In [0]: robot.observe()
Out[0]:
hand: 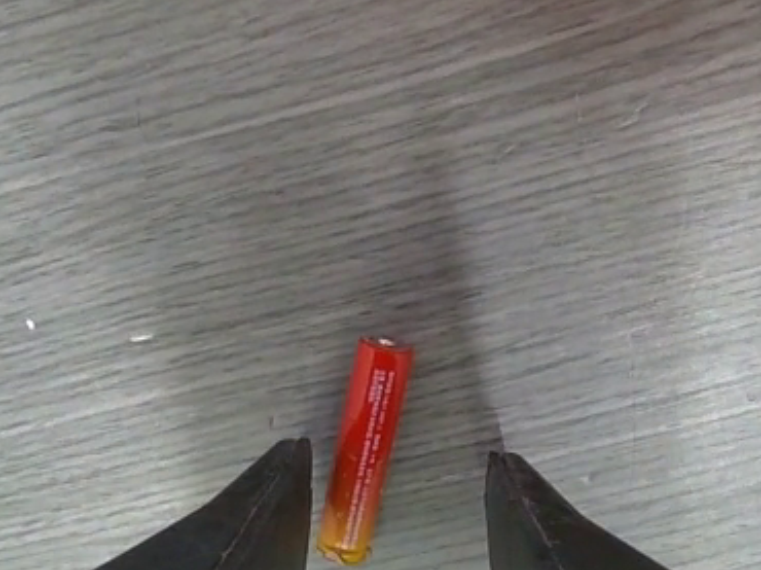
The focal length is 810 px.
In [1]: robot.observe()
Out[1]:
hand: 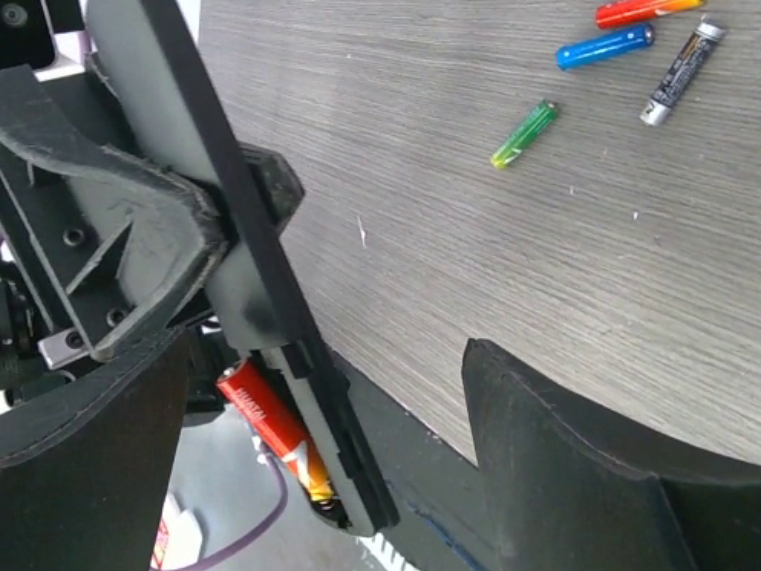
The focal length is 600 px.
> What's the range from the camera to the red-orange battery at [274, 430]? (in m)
0.156
